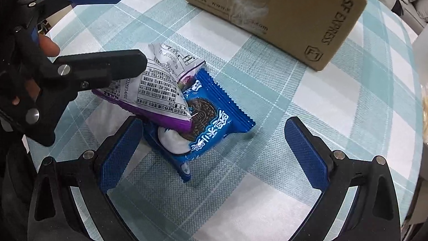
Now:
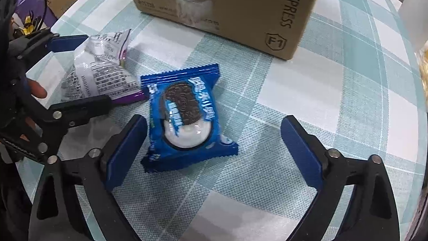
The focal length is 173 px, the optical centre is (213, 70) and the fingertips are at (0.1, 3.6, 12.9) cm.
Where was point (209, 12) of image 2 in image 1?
[262, 18]
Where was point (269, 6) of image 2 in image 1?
[316, 24]
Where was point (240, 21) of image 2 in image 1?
[288, 31]
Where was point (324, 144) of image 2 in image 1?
[330, 146]
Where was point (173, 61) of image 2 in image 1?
[221, 55]
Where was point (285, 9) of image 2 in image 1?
[329, 29]
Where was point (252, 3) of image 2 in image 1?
[303, 19]
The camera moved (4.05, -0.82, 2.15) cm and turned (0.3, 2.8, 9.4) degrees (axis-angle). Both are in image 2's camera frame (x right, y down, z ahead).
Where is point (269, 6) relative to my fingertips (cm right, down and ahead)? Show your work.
Same point in image 1: (316, 24)
Lens distortion: too large to triangulate
Estimated depth: about 12.8 cm
Right of the camera: about 4.5 cm
Down from the camera: about -5.2 cm
Offset = (right, down, depth) - fingertips = (4.5, -5.2, 12.8) - (0.1, 3.6, 12.9) = (4.4, -8.8, -0.1) cm
Is that point where the fingertips would close? no
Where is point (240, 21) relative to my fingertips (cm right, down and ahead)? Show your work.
Same point in image 1: (288, 31)
Lens distortion: too large to triangulate
Estimated depth: about 15.9 cm
Right of the camera: about 2.5 cm
Down from the camera: about -4.7 cm
Offset = (right, down, depth) - fingertips = (2.5, -4.7, 15.9) - (0.1, 3.6, 12.9) = (2.4, -8.3, 3.0) cm
Is that point where the fingertips would close? no
